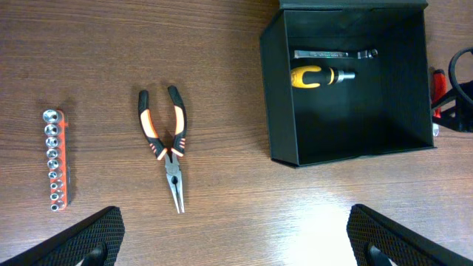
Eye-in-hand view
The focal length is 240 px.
Q: Say whether the orange-handled pliers near (161, 152) is less than 320 millimetres from the pincer tips. (Y/N)
A: Y
